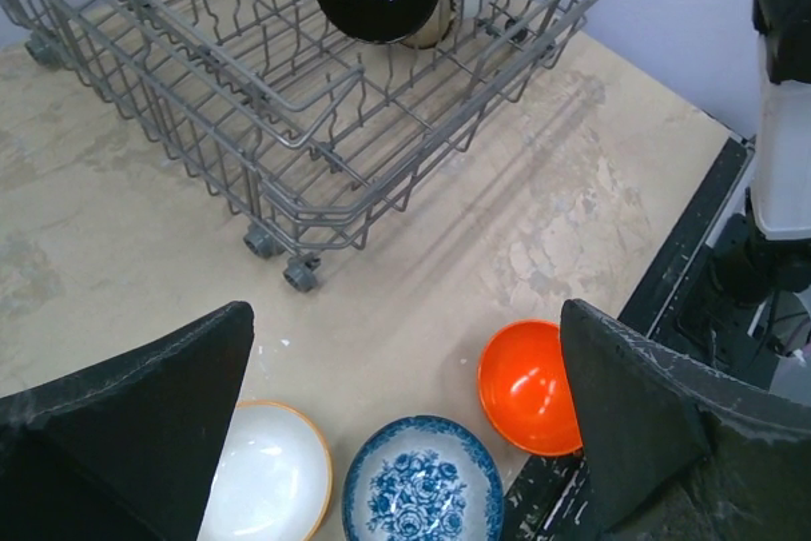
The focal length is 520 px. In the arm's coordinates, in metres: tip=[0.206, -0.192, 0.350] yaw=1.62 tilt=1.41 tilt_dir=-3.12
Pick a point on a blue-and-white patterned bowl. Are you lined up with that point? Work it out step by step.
Blue-and-white patterned bowl: pixel (422, 481)
Spot straight below the gripper: (352, 465)
Gap right in the image ≈ 0.060 m
Gap up in the image ≈ -0.004 m
Image right, in the arm's axes = (cos(yaw), sin(yaw)) = (cos(1.62), sin(1.62)) = (-0.049, 0.999)
Image up, in the arm's axes = (-sin(yaw), cos(yaw)) = (-0.999, -0.049)
Move = gap right * image right + gap up * image up = 0.060 * (-0.049, 0.999) + (-0.004) * (-0.999, -0.049) = (0.001, 0.060) m
Goal = tip + move = (0.206, -0.192) + (0.001, 0.060) = (0.207, -0.132) m
Distance to move = sqrt(0.001^2 + 0.060^2) = 0.060 m
Lined up (within 0.02 m)? 0.060 >= 0.02, so no
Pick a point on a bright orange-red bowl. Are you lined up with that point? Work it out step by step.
Bright orange-red bowl: pixel (524, 388)
Spot straight below the gripper: (352, 465)
Gap right in the image ≈ 0.150 m
Gap up in the image ≈ 0.073 m
Image right, in the arm's axes = (cos(yaw), sin(yaw)) = (cos(1.62), sin(1.62)) = (-0.049, 0.999)
Image up, in the arm's axes = (-sin(yaw), cos(yaw)) = (-0.999, -0.049)
Move = gap right * image right + gap up * image up = 0.150 * (-0.049, 0.999) + 0.073 * (-0.999, -0.049) = (-0.080, 0.146) m
Goal = tip + move = (0.206, -0.192) + (-0.080, 0.146) = (0.126, -0.046) m
Distance to move = sqrt((-0.080)^2 + 0.146^2) = 0.166 m
Lined up (within 0.02 m)? 0.166 >= 0.02, so no
